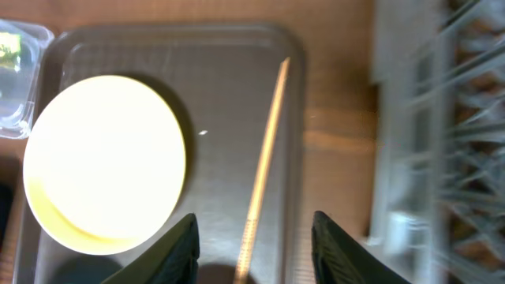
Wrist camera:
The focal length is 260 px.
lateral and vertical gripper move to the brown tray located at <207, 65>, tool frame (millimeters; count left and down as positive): [47, -30]
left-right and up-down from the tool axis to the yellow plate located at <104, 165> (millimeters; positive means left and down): [163, 71]
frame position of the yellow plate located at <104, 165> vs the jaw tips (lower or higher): higher
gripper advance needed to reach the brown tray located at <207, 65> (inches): 8
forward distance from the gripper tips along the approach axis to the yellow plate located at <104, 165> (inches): 7
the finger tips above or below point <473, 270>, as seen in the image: above
